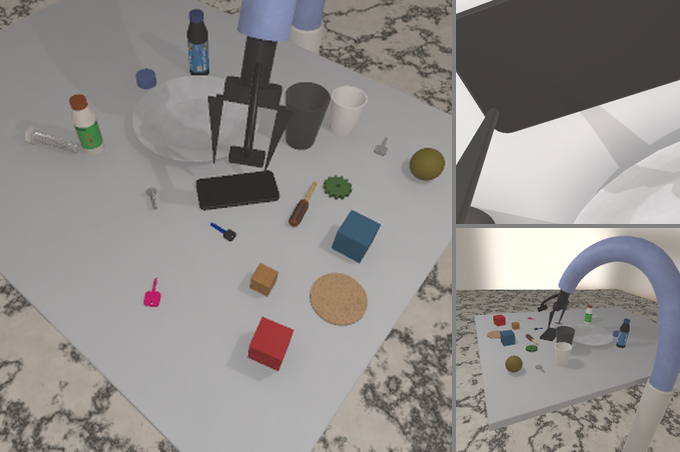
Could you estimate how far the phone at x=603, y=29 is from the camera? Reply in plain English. Estimated at 0.115 m.
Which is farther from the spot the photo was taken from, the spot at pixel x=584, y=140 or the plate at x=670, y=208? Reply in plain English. The plate at x=670, y=208 is further away.
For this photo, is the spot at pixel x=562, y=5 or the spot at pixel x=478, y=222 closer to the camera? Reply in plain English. The spot at pixel x=562, y=5 is closest.
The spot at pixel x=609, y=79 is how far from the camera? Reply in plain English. The depth is 0.130 m.
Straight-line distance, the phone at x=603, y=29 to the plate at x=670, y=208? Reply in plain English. Just about 0.162 m.
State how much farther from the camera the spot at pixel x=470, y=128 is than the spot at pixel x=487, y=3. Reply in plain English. 0.047 m behind.
